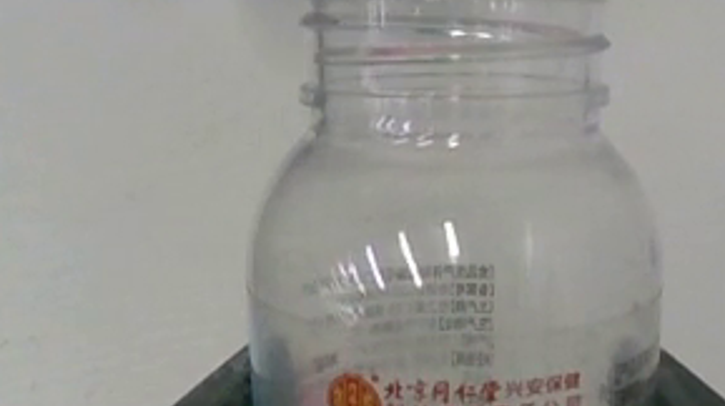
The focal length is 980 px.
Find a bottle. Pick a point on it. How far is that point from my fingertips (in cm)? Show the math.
Where the fingertips would meet: pixel (458, 366), depth ≈ 14.9 cm
Bottle: pixel (455, 254), depth ≈ 9.7 cm
Forward = object depth - fingertip depth = 9.7 - 14.9 = -5.2 cm
Right of the fingertips ≈ 0.0 cm
Down from the fingertips ≈ -1.7 cm
Total distance = sqrt(forward^2 + right^2 + down^2) = sqrt((-5.2)^2 + 0.0^2 + (-1.7)^2) = 5.5 cm
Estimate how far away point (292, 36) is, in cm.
38.9
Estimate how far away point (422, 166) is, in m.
0.10
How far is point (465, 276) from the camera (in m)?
0.10
